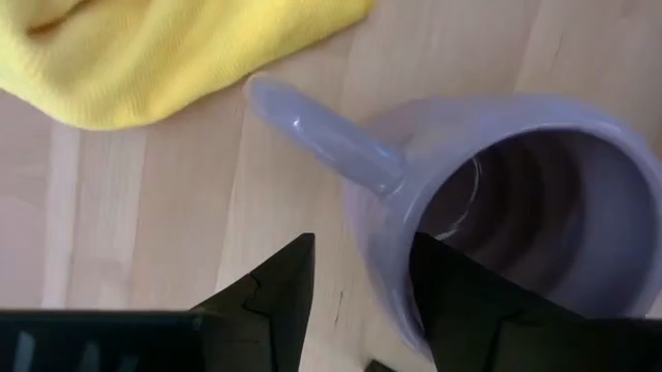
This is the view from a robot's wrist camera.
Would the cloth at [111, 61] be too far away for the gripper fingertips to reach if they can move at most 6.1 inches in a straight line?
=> no
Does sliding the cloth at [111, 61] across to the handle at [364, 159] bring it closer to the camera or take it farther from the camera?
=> closer
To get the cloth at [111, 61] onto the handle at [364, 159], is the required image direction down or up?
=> down
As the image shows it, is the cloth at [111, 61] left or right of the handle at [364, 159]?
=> left
